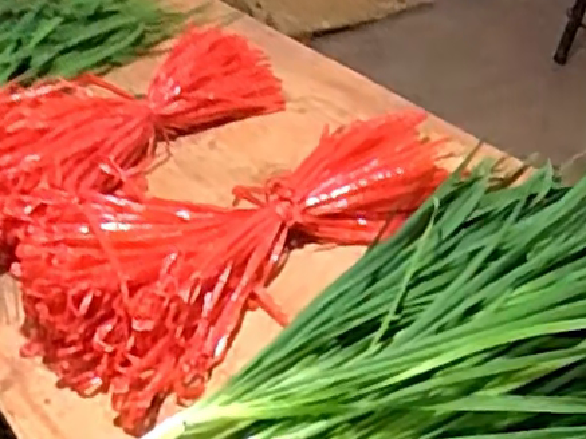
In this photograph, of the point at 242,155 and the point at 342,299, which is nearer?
the point at 342,299

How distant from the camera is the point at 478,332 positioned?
43.9 centimetres

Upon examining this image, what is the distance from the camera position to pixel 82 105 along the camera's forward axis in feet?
2.37

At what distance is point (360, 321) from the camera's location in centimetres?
49.6

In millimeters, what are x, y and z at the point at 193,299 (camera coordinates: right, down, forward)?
(-65, 52, 556)

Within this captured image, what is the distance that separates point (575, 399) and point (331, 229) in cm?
25.1

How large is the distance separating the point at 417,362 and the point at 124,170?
34.9 cm

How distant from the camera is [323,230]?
64.0 cm

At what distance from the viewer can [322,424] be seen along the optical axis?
40.4cm

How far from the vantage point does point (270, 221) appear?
62.0 centimetres

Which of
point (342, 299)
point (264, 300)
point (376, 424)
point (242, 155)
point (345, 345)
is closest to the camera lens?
point (376, 424)

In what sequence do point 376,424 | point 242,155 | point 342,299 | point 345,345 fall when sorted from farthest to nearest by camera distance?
point 242,155 > point 342,299 > point 345,345 > point 376,424

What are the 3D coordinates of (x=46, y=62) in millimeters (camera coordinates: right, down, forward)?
(-241, -154, 835)

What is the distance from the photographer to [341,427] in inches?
15.79

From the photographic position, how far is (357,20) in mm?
2344

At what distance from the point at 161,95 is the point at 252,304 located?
0.847 ft

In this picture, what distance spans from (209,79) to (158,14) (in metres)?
0.20

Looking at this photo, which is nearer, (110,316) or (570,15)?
(110,316)

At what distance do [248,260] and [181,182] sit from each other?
14.9 cm

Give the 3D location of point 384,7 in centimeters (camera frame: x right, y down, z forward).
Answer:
(25.1, -58.6, 229.4)

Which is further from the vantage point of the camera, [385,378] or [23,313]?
[23,313]

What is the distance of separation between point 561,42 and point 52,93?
167.7 centimetres

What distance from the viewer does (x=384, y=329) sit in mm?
487
